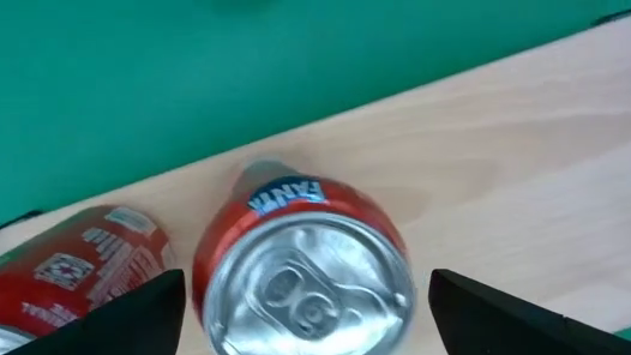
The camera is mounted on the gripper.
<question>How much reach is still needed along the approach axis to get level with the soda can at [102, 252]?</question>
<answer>3.4 centimetres</answer>
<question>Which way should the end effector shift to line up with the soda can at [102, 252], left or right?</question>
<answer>left</answer>
